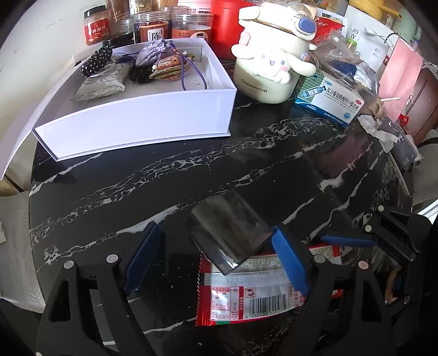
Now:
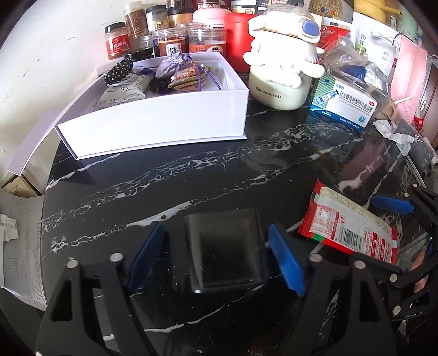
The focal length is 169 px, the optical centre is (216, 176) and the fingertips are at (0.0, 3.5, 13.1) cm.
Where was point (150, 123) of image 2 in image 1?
[131, 122]
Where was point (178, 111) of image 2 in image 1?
[160, 110]
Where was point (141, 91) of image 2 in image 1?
[121, 81]
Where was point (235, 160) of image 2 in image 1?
[220, 160]
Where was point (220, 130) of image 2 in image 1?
[205, 128]
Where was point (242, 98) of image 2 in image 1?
[229, 97]
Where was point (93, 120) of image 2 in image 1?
[73, 122]
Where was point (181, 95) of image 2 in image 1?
[166, 94]
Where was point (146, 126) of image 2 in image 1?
[127, 125]
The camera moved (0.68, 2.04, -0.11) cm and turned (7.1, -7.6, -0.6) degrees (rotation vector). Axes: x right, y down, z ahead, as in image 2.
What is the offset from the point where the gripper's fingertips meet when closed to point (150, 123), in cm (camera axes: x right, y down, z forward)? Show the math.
Match in image 1: (131, 122)
Lens distortion: noticeable, but triangulation still works here
Corrected for the turn = (131, 122) rotated by (-7.1, 7.6, 0.6) degrees = (160, 146)
Parallax in y = 146 − 123 = 23 px
Pixels from centre = 146 − 176 = -30 px
Depth = (focal length × move down − pixels from centre × move ahead) ÷ parallax = (169 × 2.04 − (-30) × (-0.11)) ÷ 23 = (344.76 − 3.3) ÷ 23 = 341.46 ÷ 23 = 14.8 cm
Right of the camera ≈ -6.4 cm
Down from the camera ≈ -5.1 cm
Offset = (right, down, depth) − fingertips = (-6.4, -5.1, 14.8) − (0.0, 3.5, 13.1) = (-6.4, -8.6, 1.7) cm
Between the fingers? no
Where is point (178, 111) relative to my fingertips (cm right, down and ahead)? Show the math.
Match in image 1: (160, 110)
Lens distortion: small
Corrected for the turn = (160, 110) rotated by (-7.1, 7.6, 0.6) degrees = (186, 134)
Parallax in y = 134 − 111 = 23 px
Pixels from centre = 134 − 176 = -42 px
Depth = (focal length × move down − pixels from centre × move ahead) ÷ parallax = (169 × 2.04 − (-42) × (-0.11)) ÷ 23 = (344.76 − 4.62) ÷ 23 = 340.14 ÷ 23 = 14.8 cm
Right of the camera ≈ -3.6 cm
Down from the camera ≈ -6.1 cm
Offset = (right, down, depth) − fingertips = (-3.6, -6.1, 14.8) − (0.0, 3.5, 13.1) = (-3.6, -9.6, 1.7) cm
Between the fingers? no
